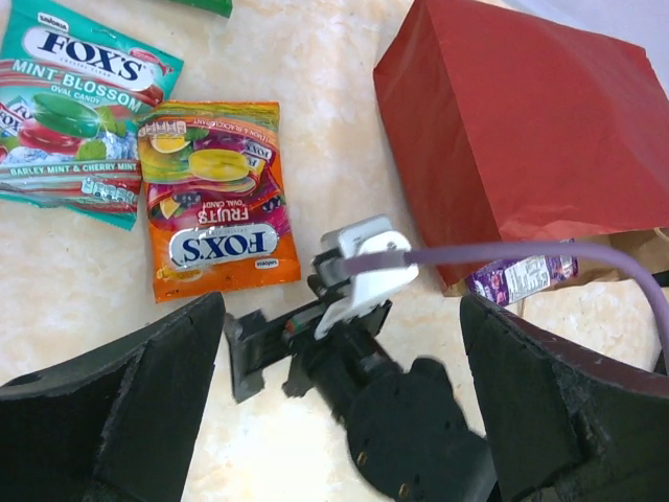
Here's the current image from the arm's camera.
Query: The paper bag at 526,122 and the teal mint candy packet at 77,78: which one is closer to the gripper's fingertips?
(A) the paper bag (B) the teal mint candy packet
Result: (A)
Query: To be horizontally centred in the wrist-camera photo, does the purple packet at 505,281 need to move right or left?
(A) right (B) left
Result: (B)
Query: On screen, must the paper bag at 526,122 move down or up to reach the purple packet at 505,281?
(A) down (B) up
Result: (A)
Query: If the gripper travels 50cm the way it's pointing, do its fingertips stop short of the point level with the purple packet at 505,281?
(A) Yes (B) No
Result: (B)
